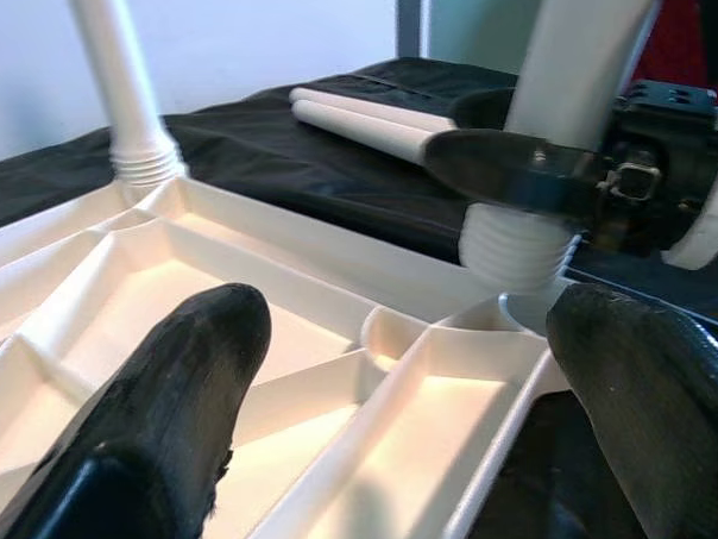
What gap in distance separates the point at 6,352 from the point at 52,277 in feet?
0.244

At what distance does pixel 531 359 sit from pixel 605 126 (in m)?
0.101

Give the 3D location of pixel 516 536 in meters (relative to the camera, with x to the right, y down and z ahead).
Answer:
(0.056, 0.094, 0.166)

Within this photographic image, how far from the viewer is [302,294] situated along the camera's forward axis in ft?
0.898

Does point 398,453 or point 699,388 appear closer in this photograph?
point 699,388

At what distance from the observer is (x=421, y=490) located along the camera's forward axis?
0.594 ft

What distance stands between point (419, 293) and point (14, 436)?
8.01 inches

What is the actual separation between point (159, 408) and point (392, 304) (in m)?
0.218

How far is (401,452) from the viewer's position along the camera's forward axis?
0.196 metres

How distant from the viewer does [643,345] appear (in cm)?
7.1

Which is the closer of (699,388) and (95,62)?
(699,388)

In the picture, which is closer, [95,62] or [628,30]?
[628,30]

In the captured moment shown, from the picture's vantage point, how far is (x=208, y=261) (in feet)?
1.033

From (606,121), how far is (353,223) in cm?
19.8

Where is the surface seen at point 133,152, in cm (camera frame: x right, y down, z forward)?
(-16.5, -8.5, 35.6)

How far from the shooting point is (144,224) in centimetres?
32.1

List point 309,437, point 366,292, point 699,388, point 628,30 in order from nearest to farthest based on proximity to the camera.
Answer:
point 699,388 → point 628,30 → point 309,437 → point 366,292

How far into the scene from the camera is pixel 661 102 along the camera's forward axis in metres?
0.166

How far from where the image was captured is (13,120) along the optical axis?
1.572 feet

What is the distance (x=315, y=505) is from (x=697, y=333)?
0.490 ft

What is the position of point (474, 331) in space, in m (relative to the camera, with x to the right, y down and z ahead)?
(0.054, 0.029, 0.221)

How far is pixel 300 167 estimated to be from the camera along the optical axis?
1.458 ft

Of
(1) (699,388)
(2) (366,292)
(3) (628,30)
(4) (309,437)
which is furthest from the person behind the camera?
(2) (366,292)
